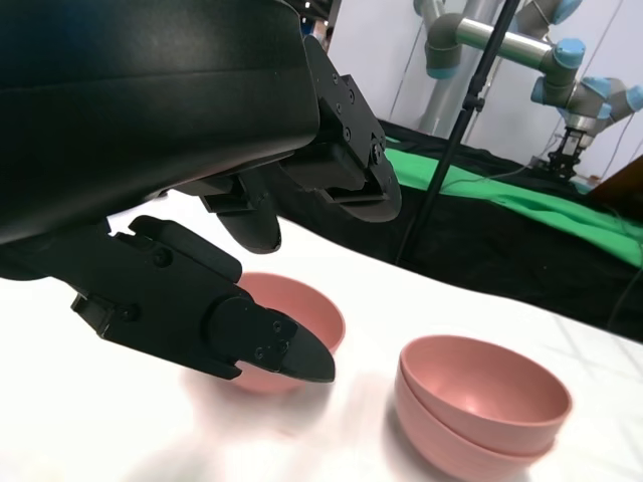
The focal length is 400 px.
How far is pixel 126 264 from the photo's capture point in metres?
0.089

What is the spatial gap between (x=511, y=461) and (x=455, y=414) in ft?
0.152

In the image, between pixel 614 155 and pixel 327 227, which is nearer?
pixel 327 227

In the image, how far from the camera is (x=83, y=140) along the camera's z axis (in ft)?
0.200

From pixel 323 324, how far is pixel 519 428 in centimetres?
16.9

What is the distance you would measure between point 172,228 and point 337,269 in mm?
427

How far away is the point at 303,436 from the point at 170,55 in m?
0.270

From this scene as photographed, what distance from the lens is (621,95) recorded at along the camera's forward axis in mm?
1185

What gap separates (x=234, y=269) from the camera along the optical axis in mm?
120

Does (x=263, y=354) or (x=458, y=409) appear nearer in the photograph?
(x=263, y=354)

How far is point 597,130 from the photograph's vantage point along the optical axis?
1.201 metres

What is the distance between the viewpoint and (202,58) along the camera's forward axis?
0.072m

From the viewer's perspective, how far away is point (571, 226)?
2.578 ft

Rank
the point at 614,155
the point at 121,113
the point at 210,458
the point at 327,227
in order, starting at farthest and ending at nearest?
the point at 614,155 > the point at 327,227 > the point at 210,458 > the point at 121,113

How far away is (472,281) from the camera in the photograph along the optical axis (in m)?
0.846

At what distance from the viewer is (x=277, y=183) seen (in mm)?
848

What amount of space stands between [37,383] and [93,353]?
40mm

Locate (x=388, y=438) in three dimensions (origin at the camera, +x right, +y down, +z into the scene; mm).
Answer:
(46, 148, 297)

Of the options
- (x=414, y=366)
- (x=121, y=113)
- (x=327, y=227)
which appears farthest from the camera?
(x=327, y=227)

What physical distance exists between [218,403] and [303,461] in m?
0.073

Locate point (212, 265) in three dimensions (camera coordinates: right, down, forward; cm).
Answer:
(-3.3, 0.7, 11.5)

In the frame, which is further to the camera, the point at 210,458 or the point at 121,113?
the point at 210,458

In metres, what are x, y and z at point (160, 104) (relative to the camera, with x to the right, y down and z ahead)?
(-0.028, -0.023, 0.068)
